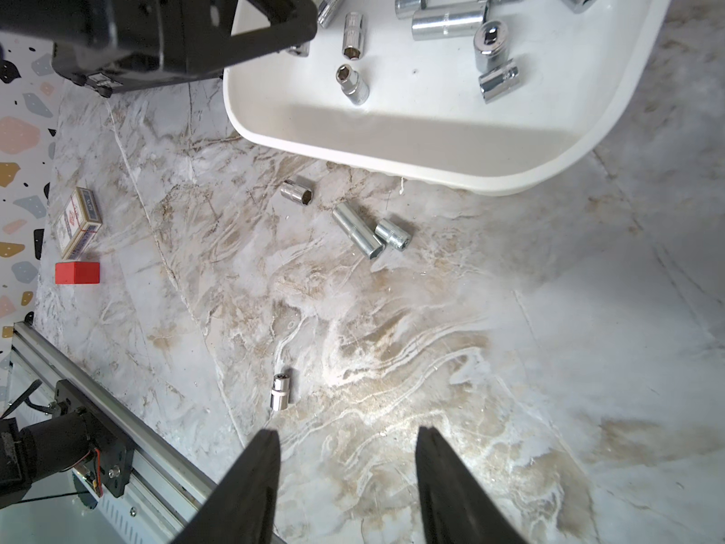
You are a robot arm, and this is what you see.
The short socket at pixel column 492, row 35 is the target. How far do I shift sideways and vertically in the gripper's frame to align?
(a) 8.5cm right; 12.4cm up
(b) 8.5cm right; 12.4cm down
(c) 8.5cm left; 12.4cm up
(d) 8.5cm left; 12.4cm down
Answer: (a) 8.5cm right; 12.4cm up
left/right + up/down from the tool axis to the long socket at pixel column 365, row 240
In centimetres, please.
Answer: 1.1cm right; 0.4cm up.
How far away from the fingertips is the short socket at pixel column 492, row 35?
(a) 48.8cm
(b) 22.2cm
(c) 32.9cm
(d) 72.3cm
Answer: (b) 22.2cm
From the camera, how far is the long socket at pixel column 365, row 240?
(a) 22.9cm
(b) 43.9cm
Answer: (a) 22.9cm
